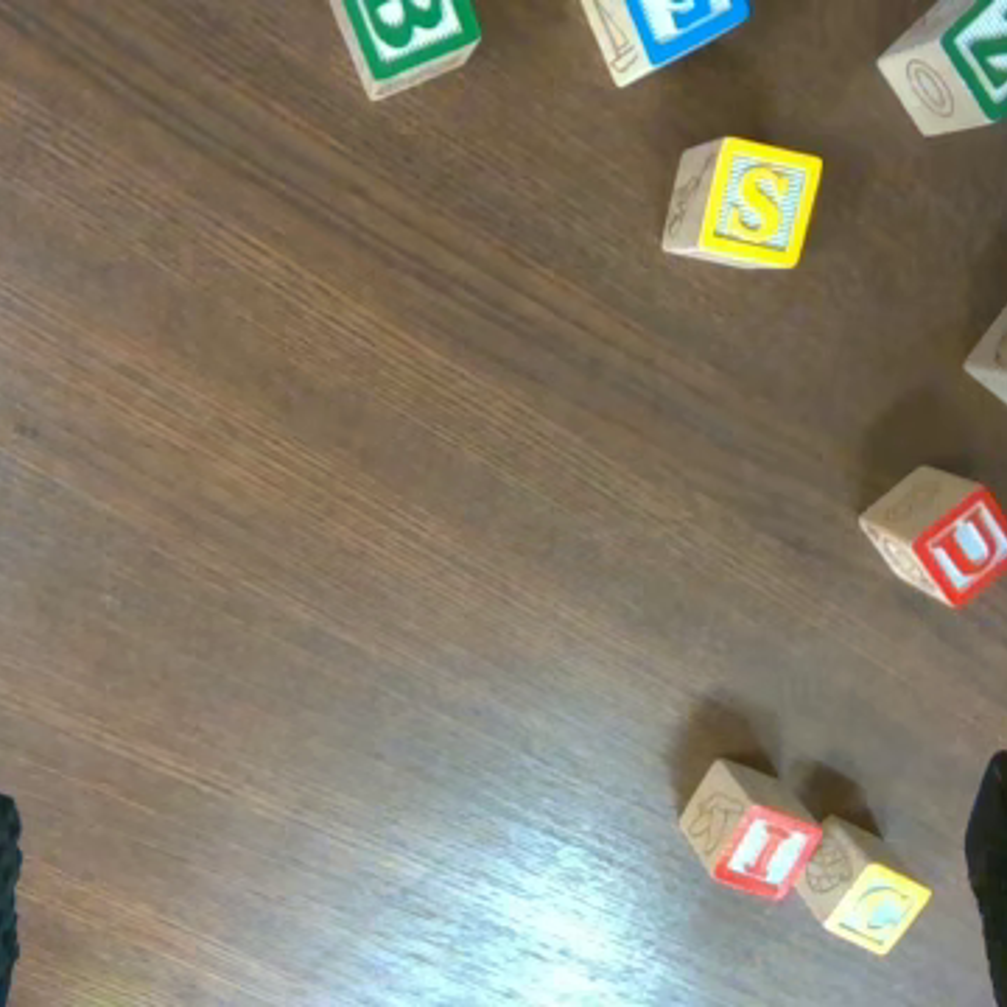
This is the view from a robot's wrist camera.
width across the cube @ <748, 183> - 38 millimetres
